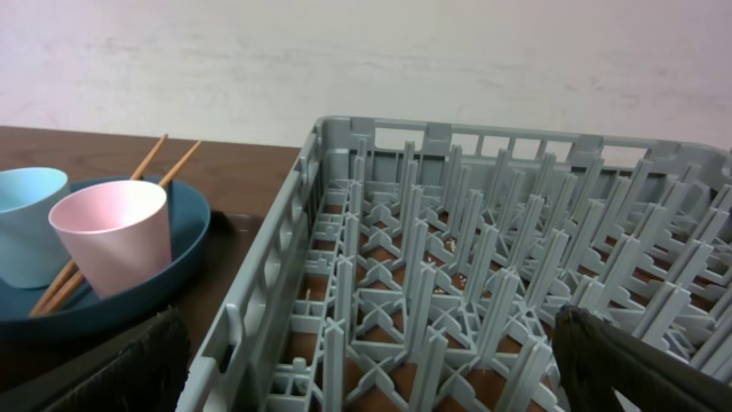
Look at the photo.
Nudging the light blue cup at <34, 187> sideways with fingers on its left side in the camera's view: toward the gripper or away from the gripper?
toward the gripper
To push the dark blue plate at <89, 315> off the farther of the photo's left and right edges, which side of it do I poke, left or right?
left
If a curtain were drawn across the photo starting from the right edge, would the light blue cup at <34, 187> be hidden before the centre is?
no
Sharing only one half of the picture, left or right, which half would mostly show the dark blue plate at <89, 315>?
left
